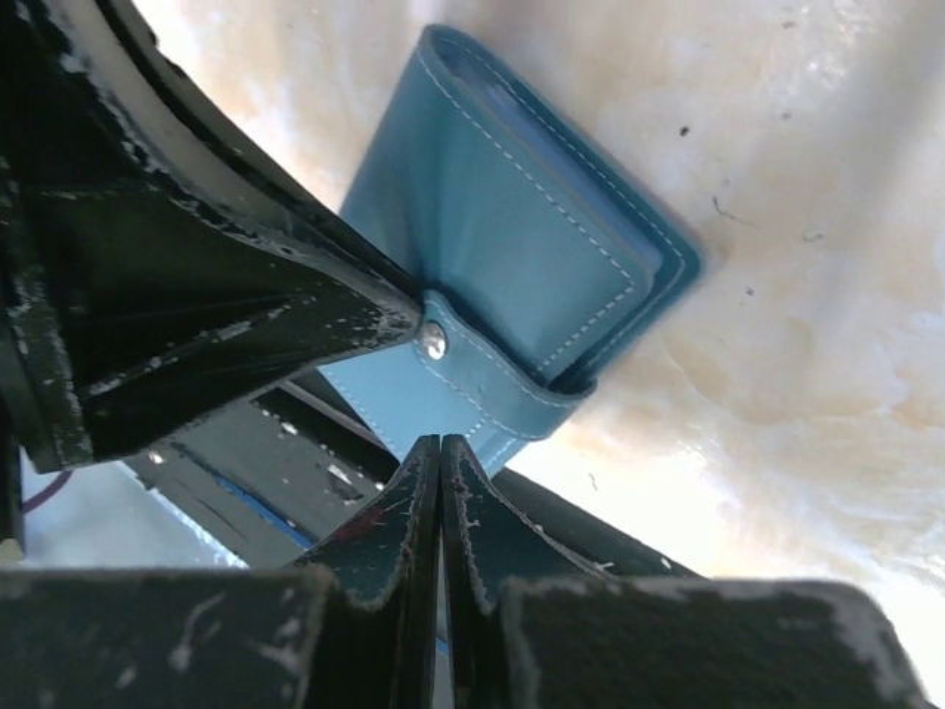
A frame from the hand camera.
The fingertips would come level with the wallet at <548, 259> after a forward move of 22 millimetres.
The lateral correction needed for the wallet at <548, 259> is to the right.
